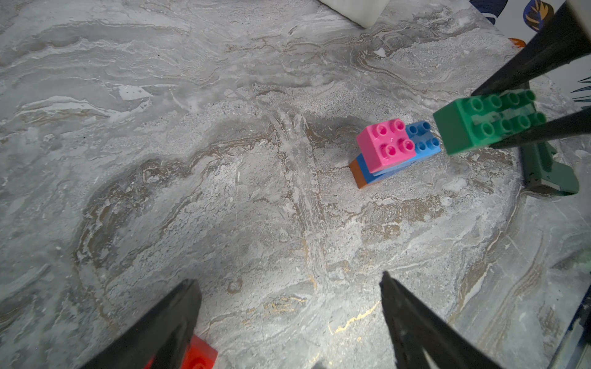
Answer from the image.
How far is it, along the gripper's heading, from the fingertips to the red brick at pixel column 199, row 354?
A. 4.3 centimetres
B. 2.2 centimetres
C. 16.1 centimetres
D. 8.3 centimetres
B

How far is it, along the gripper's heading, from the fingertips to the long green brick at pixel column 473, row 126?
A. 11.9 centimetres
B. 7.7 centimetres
B

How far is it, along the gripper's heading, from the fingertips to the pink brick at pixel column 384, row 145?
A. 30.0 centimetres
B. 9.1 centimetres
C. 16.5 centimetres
B

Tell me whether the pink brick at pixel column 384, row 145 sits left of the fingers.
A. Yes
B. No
B

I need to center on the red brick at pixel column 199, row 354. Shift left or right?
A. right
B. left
B

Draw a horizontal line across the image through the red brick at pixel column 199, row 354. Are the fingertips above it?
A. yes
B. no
A

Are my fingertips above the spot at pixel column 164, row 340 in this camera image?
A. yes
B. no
A

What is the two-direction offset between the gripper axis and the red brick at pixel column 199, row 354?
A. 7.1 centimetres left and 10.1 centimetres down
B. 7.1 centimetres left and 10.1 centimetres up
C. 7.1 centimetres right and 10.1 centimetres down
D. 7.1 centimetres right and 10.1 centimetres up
A

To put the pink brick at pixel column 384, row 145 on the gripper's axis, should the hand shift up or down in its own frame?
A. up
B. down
A

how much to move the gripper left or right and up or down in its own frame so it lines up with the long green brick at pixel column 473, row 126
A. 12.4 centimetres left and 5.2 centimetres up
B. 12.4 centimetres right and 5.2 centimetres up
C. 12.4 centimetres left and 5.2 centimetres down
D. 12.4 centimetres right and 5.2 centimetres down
B

